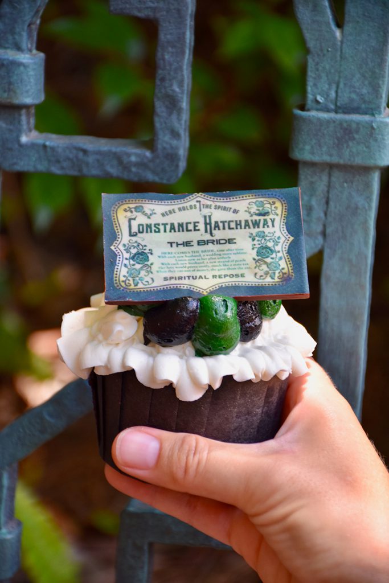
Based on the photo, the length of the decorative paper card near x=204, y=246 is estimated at 7.0 centimeters.
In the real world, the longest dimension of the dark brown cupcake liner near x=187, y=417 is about 6.6 centimeters.
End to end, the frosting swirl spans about 8.8 centimeters.
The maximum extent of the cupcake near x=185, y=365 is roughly 8.4 centimeters.
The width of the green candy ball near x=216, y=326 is 1.5 centimeters.
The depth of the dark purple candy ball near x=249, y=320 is 35.5 centimeters.
